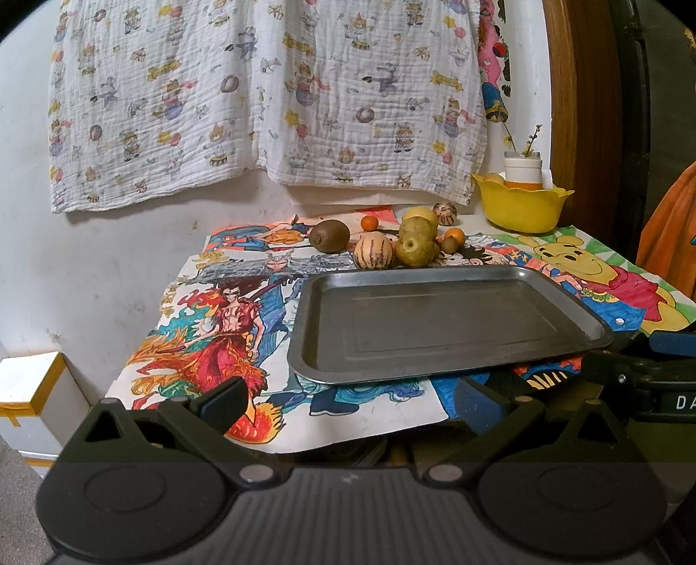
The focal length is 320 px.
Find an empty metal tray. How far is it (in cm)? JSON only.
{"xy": [439, 368], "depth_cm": 22.5}
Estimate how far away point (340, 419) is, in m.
0.20
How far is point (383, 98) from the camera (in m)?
0.53
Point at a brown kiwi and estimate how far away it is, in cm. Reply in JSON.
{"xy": [329, 235], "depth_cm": 47.2}
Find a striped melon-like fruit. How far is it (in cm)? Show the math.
Location: (372, 254)
Edges: (353, 251), (393, 249)
Apparent span = sqrt((393 - 353)**2 + (251 - 249)**2) = 40 px
Physical span ~ 5.0 cm
Distance from the camera = focal length * physical span / apparent span = 320 * 5.0 / 40 = 40.0 cm
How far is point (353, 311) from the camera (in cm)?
33.7
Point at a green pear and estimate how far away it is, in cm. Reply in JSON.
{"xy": [414, 250], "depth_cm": 39.0}
